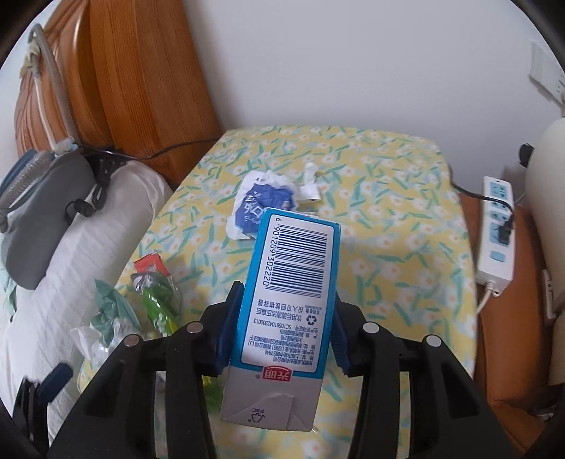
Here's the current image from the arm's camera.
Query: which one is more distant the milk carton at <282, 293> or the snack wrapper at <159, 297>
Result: That's the snack wrapper.
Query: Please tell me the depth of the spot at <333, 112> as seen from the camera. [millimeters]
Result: Approximately 332 millimeters.
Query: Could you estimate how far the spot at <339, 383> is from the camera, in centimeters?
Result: Looks like 12.9 centimeters.
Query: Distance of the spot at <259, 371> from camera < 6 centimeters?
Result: No.
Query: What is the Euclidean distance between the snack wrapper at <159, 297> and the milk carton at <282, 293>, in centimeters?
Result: My estimate is 13.1 centimeters.
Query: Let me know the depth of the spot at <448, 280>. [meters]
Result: Around 0.157 meters.
